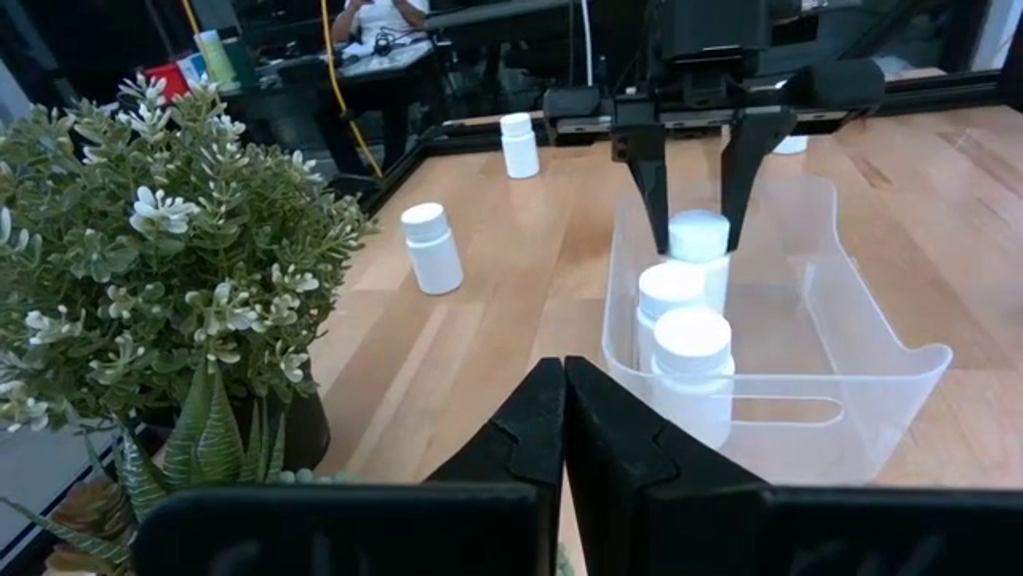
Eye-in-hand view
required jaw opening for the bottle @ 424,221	39 millimetres
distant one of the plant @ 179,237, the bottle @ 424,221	The bottle
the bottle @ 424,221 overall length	77 millimetres
